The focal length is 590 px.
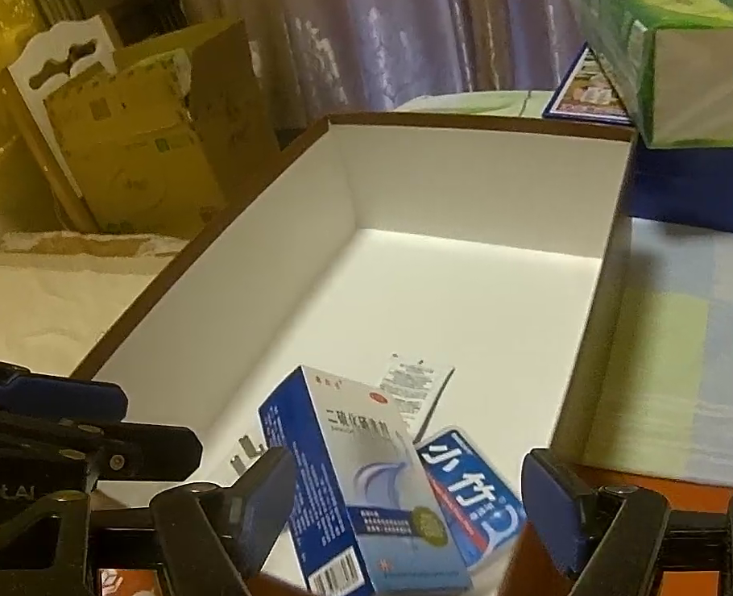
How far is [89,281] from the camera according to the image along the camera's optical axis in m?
1.141

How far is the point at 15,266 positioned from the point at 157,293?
119.9 centimetres

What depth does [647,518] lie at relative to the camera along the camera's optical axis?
78 millimetres

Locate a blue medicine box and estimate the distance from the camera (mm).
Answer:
(362, 475), 254 mm

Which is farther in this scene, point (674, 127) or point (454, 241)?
point (454, 241)

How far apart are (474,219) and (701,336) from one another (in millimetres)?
200

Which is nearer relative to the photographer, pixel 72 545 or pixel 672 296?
pixel 72 545

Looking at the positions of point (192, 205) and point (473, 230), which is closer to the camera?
point (473, 230)

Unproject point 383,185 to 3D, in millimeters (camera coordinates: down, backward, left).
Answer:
(-94, -497, -14)

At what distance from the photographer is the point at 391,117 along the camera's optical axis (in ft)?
1.493

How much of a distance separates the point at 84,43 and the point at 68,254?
52.3 cm

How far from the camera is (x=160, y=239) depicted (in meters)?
1.182

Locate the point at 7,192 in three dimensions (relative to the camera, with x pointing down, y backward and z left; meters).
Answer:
(-0.290, -1.412, 0.978)

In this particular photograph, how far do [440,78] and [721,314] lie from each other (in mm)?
1362

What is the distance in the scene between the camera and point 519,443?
34.2cm

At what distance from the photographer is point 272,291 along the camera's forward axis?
17.64 inches

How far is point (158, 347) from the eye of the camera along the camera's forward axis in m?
0.350

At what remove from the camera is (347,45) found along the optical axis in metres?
1.626

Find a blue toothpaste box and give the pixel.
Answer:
(466, 497)

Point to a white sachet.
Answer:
(414, 383)
